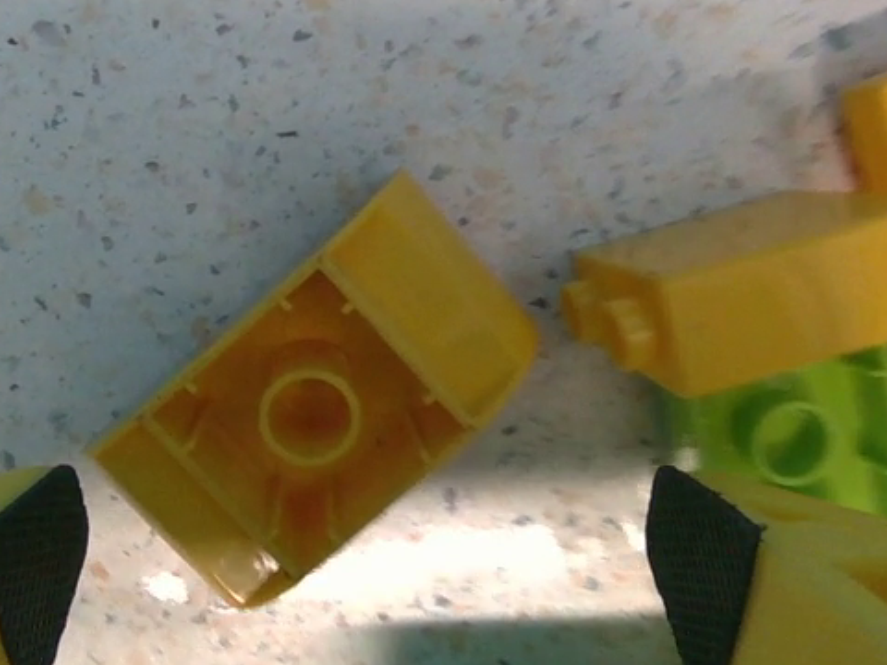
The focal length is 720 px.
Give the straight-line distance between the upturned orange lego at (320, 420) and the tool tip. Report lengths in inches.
About 0.5 inches from the upturned orange lego at (320, 420).
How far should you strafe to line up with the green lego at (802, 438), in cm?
6.8 centimeters to the right, roughly.
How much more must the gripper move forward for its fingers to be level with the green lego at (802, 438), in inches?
0.8 inches in the pointing direction.
